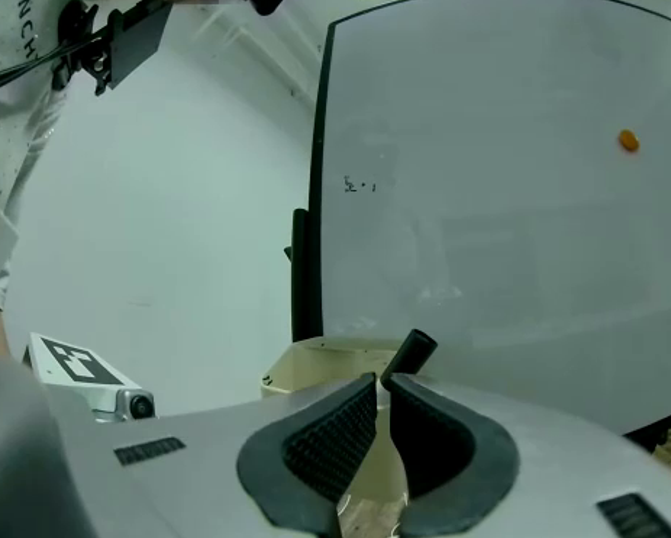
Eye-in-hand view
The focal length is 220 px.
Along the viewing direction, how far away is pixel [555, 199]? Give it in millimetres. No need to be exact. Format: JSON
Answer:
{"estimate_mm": 158}
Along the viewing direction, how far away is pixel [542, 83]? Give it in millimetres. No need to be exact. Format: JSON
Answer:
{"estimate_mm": 162}
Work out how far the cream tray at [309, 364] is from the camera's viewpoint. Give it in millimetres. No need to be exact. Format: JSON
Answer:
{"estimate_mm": 205}
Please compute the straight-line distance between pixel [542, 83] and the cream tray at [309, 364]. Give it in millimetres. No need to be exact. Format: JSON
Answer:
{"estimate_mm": 476}
